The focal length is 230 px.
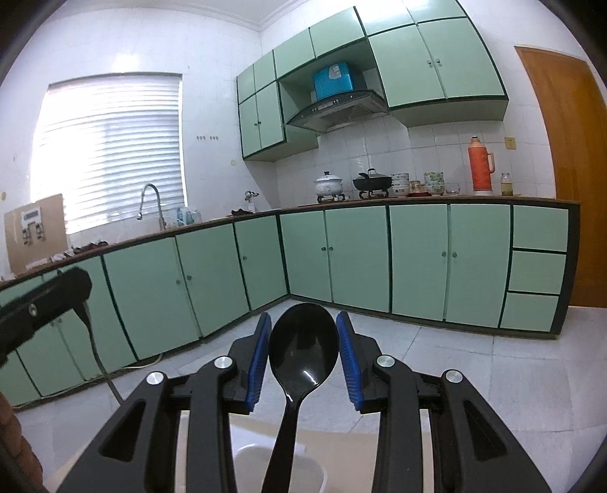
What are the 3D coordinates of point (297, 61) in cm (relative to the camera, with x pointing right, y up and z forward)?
(-5.6, 161.8, 141.1)

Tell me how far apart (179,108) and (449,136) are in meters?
2.274

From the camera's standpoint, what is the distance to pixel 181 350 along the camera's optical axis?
129.9 centimetres

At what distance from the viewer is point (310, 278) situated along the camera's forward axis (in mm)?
1815

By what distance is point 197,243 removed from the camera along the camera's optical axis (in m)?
1.344

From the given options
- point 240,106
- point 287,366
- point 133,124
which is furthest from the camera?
point 240,106

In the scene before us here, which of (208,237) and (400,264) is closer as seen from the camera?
(400,264)

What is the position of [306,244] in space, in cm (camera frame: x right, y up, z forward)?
(1.8, 10.0, 175.0)

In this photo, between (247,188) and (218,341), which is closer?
(218,341)

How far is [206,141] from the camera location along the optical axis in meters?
1.838

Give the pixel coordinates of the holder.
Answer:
(304, 453)

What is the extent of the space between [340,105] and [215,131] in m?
1.246

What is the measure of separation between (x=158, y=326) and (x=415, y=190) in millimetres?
1765

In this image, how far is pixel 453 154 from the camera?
4.292 feet

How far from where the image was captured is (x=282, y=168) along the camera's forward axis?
7.976 ft

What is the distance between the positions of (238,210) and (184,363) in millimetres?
1171

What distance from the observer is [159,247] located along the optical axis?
1160mm

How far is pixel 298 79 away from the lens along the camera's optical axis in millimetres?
1635
